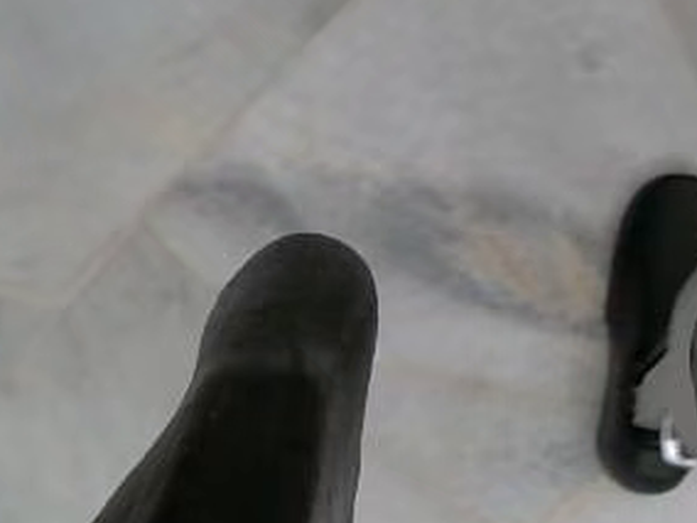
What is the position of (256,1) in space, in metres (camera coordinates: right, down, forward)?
(-0.056, -0.161, 0.620)

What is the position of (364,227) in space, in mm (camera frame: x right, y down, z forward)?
(11, -22, 621)

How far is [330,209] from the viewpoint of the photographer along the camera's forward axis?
0.624 m

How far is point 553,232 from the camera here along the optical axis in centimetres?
60.5

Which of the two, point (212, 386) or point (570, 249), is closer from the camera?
point (212, 386)

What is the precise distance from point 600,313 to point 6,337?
379 mm

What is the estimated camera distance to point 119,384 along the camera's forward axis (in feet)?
2.138

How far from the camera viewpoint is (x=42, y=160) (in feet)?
2.126

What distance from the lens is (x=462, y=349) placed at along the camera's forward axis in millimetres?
617

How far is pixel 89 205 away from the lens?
646 millimetres

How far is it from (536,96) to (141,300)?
0.919 feet

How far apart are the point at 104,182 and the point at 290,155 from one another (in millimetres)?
120

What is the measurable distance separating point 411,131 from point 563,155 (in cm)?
9.5

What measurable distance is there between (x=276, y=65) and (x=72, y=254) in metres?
0.177

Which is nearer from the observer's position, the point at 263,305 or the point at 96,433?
the point at 263,305

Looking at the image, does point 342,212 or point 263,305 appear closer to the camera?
point 263,305

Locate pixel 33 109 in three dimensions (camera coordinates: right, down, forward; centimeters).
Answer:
(-19.6, -9.6, 64.6)

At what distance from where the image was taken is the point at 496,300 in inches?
24.11

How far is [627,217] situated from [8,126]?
0.392m

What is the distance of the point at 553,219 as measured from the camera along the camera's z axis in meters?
0.604

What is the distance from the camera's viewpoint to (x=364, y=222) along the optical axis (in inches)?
24.45
